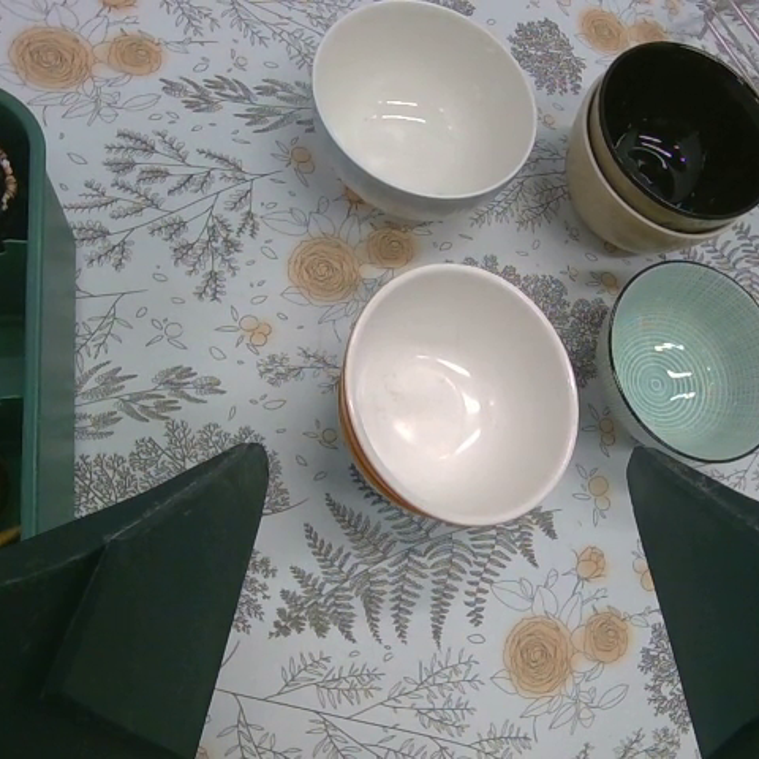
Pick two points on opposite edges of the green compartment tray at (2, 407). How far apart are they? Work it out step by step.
True size ≈ 16.9 cm
Edge pixels: (16, 100), (16, 522)
Size in the image = 522 − 100 = 422 px
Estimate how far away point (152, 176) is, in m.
0.326
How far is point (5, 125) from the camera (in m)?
0.236
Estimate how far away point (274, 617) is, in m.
0.291
